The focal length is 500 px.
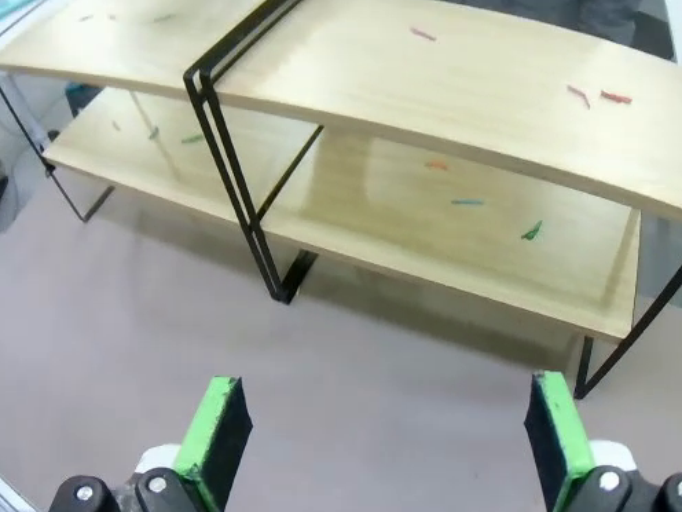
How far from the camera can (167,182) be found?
0.590 meters

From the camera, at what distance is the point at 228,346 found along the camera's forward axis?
0.634 metres

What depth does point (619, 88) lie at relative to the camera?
345 millimetres

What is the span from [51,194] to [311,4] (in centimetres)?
66.8

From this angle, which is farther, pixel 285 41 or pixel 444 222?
pixel 444 222

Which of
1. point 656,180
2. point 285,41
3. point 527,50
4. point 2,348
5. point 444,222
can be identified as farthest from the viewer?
point 2,348

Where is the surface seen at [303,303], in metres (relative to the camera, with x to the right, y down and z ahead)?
(-0.051, 0.063, 0.658)

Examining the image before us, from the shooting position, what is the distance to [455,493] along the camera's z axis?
0.501 m

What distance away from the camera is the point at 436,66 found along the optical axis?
37.4cm

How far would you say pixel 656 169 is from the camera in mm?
294

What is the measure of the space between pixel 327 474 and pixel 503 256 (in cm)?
31.0

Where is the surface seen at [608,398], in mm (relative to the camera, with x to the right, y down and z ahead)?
(326, 177, 533)

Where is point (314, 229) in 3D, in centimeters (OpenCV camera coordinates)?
(-2.8, -2.8, 52.3)

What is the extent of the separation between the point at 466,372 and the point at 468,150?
0.338 meters

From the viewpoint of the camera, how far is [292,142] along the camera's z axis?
1.996 ft

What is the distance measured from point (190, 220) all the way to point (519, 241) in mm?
503

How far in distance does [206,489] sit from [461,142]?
0.278m

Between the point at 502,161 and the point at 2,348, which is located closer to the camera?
the point at 502,161

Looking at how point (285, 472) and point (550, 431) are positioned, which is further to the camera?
point (285, 472)

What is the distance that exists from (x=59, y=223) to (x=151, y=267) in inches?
9.55

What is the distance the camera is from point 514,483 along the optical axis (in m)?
0.496

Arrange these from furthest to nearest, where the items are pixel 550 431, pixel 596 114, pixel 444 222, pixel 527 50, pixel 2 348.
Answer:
1. pixel 2 348
2. pixel 444 222
3. pixel 527 50
4. pixel 596 114
5. pixel 550 431

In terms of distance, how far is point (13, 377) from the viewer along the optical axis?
63.5 centimetres
